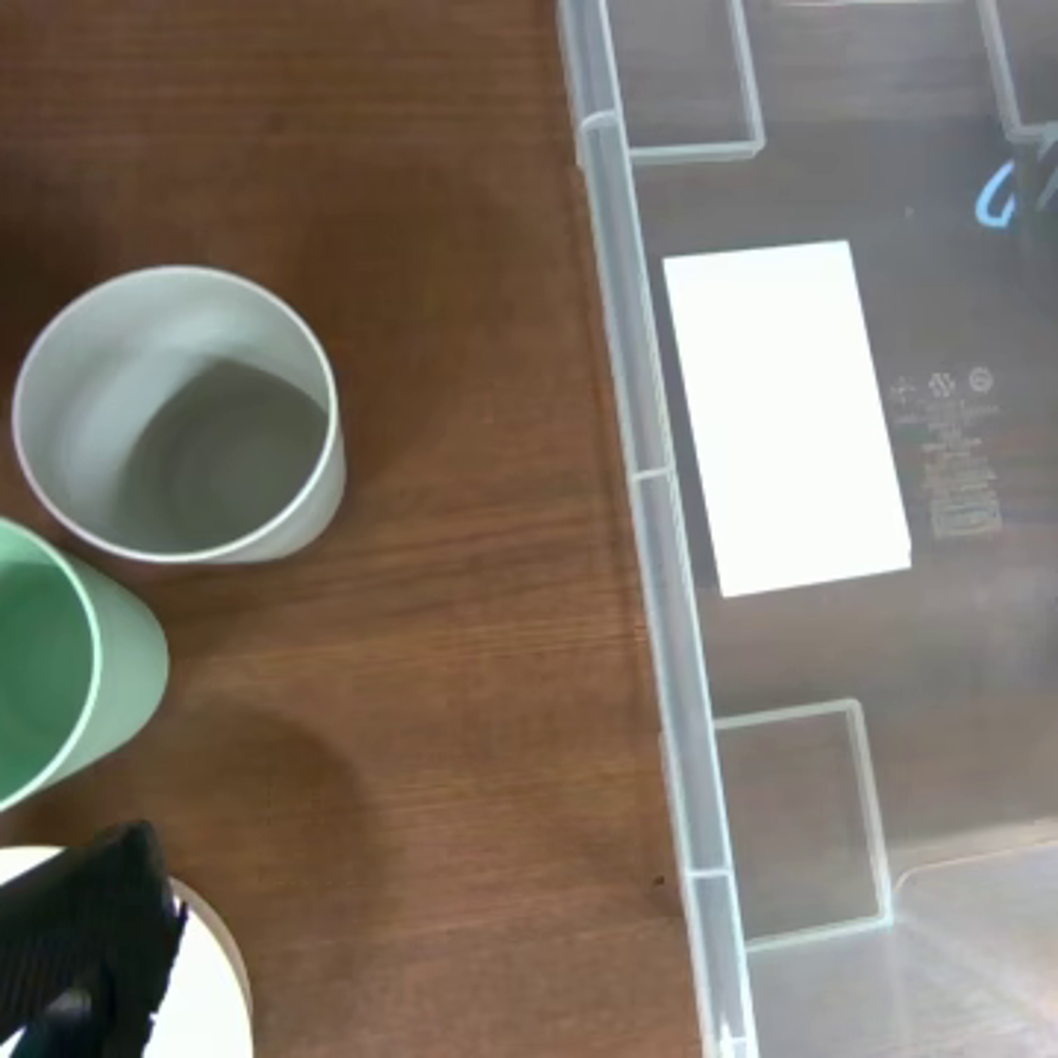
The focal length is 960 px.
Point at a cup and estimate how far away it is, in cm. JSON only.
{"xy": [174, 392], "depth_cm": 29.7}
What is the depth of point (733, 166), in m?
0.36
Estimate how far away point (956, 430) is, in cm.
35.5
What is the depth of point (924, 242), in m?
0.36
